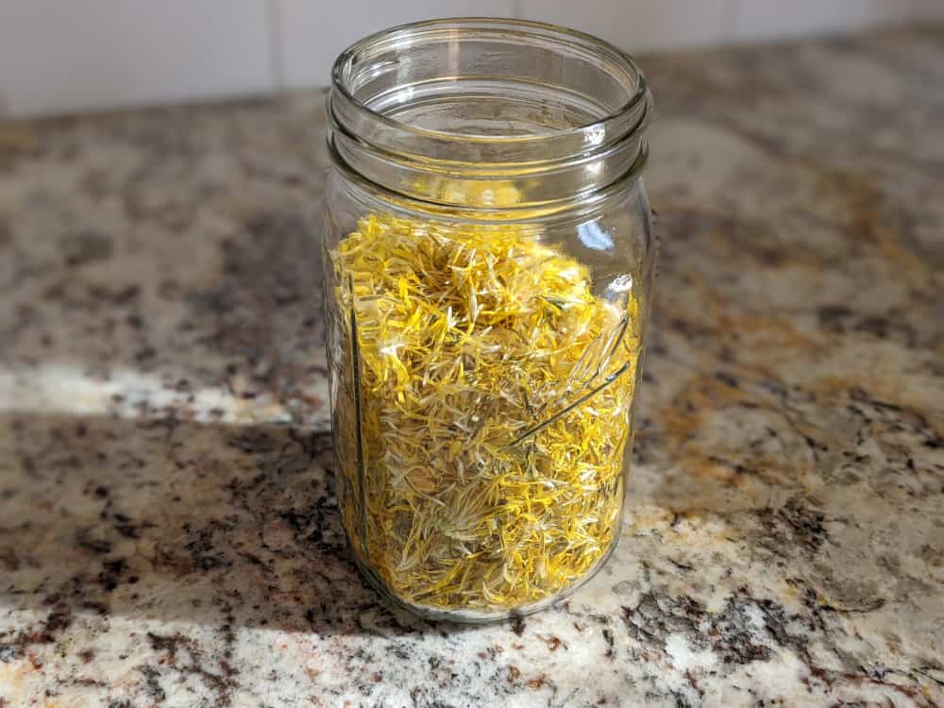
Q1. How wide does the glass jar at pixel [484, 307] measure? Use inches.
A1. Approximately 3.4 in

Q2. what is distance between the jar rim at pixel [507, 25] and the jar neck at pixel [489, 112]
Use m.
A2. Approximately 0.026 m

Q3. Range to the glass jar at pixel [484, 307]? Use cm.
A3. Approximately 41.7 cm

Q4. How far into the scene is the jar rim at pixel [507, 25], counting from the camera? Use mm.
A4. Approximately 455 mm

